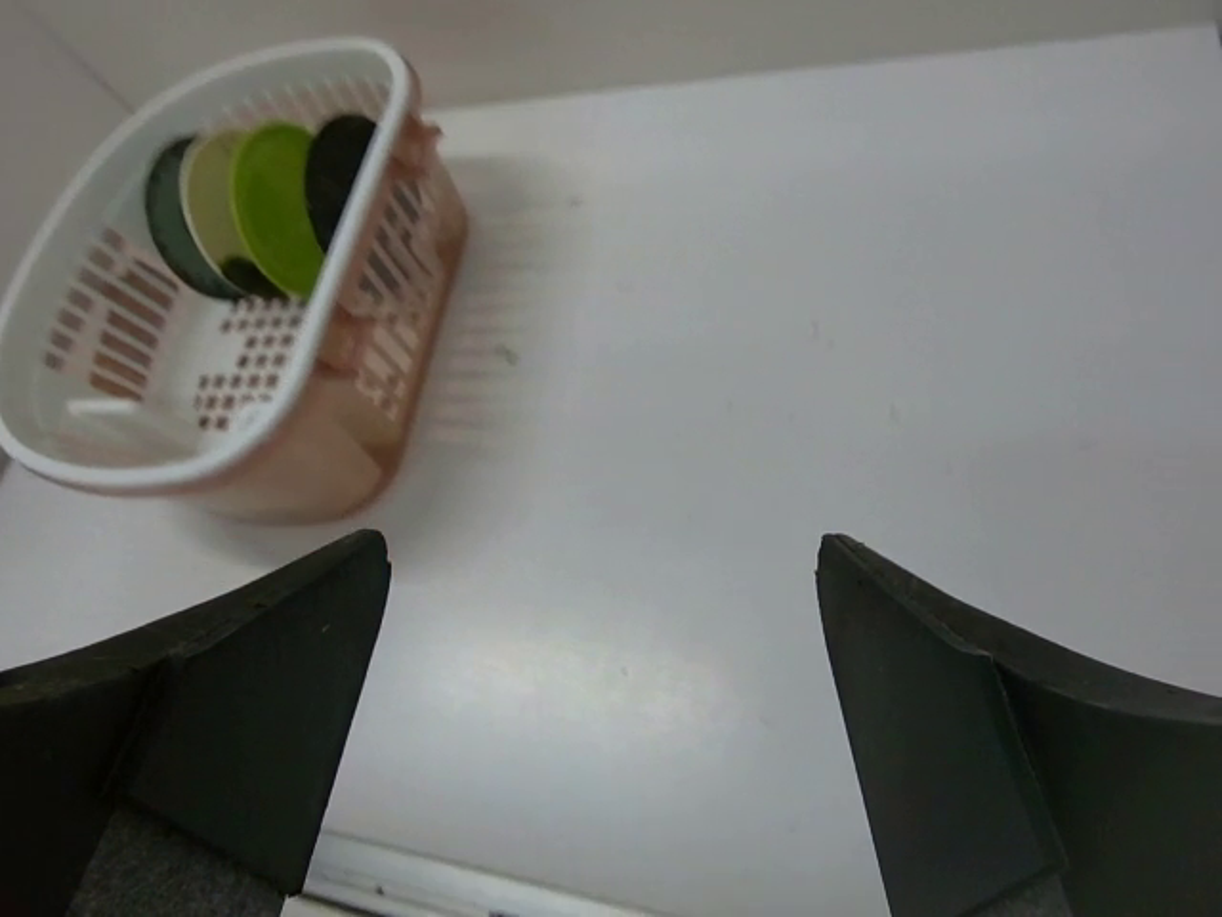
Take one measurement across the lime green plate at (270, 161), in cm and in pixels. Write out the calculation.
Physical size ≈ 13.4 cm
Opposite edges: (267, 125), (283, 288)
Size in pixels = √((283 − 267)² + (288 − 125)²) = 164 px
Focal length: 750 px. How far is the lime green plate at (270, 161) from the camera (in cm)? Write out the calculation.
Distance from the camera = focal length × physical size / size in pixels = 750 × 13.4 / 164 = 61.3 cm
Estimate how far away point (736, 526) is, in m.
0.526
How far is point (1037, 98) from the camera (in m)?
0.607
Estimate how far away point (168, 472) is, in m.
0.468
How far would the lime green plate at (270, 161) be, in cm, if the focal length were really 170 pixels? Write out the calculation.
Distance from the camera = focal length × physical size / size in pixels = 170 × 13.4 / 164 = 13.9 cm
